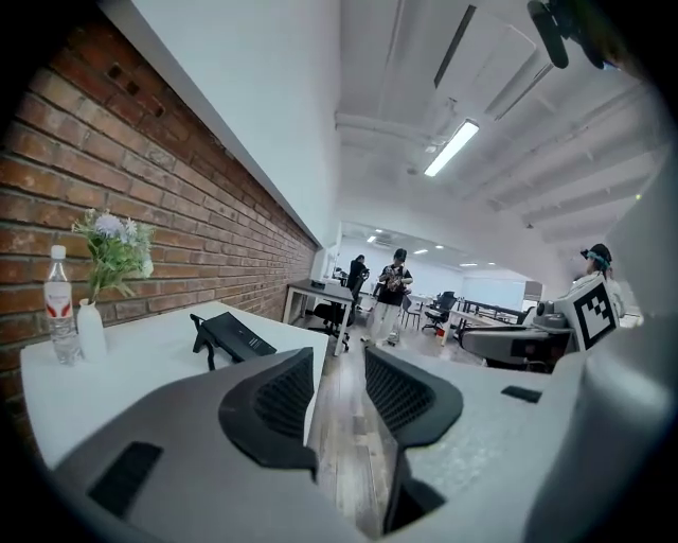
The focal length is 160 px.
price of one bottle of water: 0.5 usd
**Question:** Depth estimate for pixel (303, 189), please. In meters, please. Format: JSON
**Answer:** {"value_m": 1.26}

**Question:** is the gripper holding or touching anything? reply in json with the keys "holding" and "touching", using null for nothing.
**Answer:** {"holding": null, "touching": null}

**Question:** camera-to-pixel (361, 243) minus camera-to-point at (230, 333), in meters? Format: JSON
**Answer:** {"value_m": 4.59}

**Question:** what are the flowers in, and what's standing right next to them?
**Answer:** the flowers are in a white vase, with a clear plastic bottle standing next to it.

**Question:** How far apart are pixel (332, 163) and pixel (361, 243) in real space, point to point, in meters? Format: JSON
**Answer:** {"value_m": 3.08}

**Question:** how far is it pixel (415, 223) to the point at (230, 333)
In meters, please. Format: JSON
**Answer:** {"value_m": 3.64}

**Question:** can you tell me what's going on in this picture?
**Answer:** it's a wide fisheye view from a gripper in a bright office-like room with a brick wall, a white table on the left, and a few people and desks further back.

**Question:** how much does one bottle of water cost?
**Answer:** 0.5 usd

